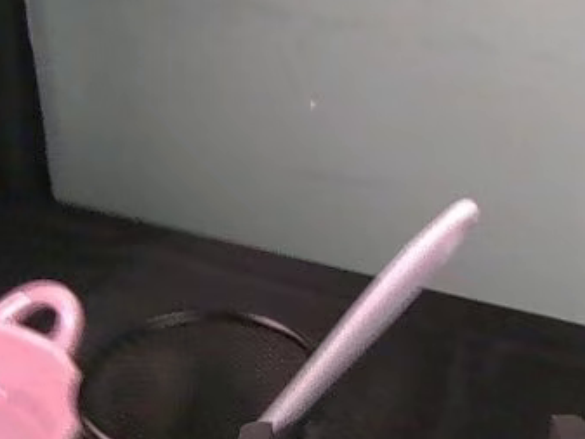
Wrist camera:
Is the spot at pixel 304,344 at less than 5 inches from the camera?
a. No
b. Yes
a. No
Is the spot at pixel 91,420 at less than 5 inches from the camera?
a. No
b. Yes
a. No
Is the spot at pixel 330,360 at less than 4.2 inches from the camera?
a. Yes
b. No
b. No
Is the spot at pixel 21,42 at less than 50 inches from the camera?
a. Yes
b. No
a. Yes
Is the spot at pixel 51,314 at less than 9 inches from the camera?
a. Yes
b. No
b. No
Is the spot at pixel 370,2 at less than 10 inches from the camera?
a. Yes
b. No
b. No
